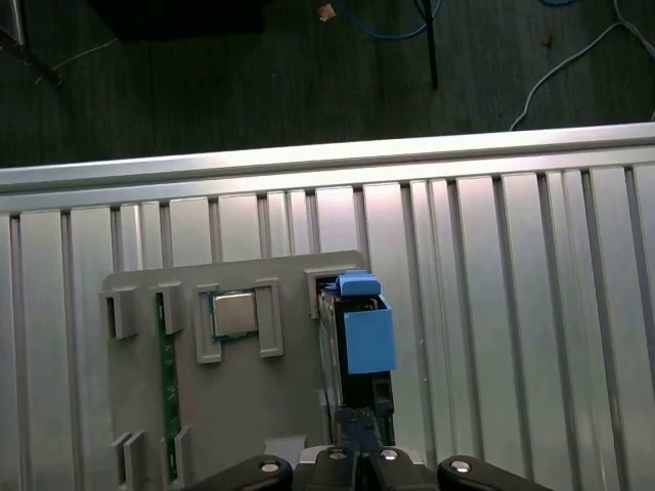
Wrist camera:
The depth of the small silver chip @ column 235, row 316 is 30.7 cm.
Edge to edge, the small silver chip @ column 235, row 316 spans 3.1 cm.
